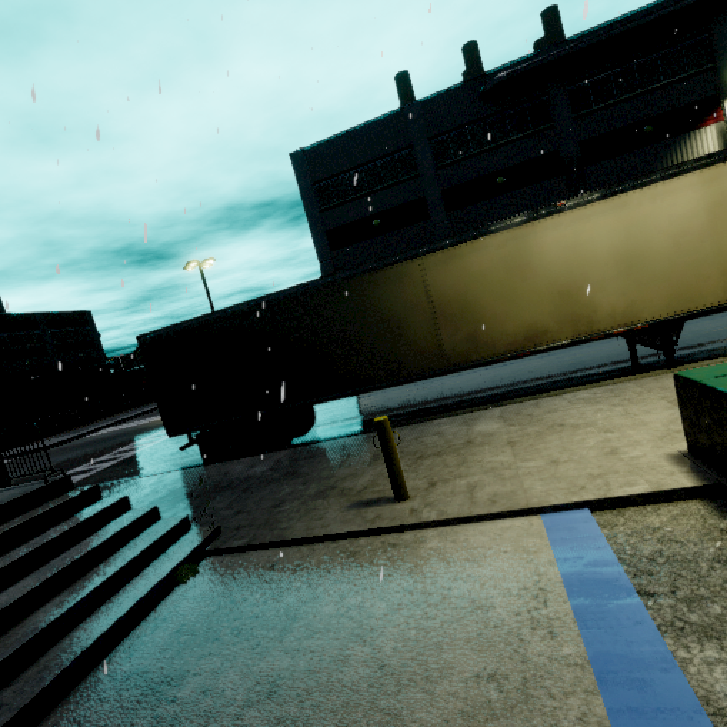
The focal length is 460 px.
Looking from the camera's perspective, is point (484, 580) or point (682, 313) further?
point (682, 313)

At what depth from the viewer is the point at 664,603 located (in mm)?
3555

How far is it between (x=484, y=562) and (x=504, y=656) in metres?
1.27

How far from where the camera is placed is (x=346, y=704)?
10.5 ft

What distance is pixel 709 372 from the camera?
17.0 feet

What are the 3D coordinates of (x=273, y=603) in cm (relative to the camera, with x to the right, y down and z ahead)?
(-97, 256, 473)

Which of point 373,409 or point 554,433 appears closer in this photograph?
point 554,433

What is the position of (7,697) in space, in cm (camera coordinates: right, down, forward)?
(-318, 299, 379)

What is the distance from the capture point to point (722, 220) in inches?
348

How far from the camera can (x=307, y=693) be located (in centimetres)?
339

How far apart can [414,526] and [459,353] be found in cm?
526

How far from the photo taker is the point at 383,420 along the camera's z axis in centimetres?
622

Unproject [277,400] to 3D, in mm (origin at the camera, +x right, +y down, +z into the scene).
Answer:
(-2148, 940, 11208)

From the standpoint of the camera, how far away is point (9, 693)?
12.6 ft

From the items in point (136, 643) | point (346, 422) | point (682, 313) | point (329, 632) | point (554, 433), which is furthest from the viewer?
point (346, 422)

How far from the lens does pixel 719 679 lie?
2.84m

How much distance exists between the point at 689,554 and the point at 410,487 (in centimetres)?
343

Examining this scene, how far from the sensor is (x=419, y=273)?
33.1 feet

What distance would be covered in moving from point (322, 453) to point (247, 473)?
5.62 ft

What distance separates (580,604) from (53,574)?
222 inches

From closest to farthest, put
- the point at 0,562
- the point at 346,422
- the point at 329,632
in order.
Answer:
1. the point at 329,632
2. the point at 0,562
3. the point at 346,422

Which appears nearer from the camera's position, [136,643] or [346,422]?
[136,643]

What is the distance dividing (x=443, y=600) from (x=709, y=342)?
11766mm
